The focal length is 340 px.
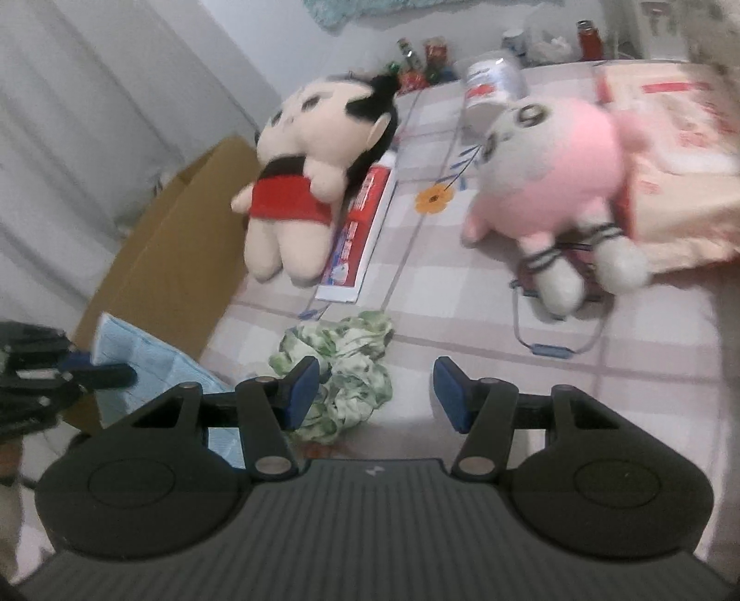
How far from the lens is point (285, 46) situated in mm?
1314

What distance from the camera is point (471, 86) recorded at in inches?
10.24

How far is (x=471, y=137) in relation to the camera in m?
0.28

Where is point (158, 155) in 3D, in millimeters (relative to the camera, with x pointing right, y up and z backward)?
(-1059, 666, -1293)

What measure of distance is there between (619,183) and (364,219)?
18.9 centimetres

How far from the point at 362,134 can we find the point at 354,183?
4.6 centimetres

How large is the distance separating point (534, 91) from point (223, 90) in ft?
5.48

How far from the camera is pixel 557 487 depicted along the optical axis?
4.8 centimetres

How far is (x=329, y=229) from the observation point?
0.919ft

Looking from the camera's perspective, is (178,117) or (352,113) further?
(178,117)

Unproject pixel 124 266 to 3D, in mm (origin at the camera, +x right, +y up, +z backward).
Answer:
(-436, 49, -465)

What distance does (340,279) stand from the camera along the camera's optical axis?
0.26 metres

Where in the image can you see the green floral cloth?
(342, 364)

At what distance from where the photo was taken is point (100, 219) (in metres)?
1.18

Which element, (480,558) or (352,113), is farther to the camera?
(352,113)

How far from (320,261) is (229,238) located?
14.0 centimetres

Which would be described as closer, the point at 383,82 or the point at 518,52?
the point at 383,82

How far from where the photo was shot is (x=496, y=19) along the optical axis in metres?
1.00
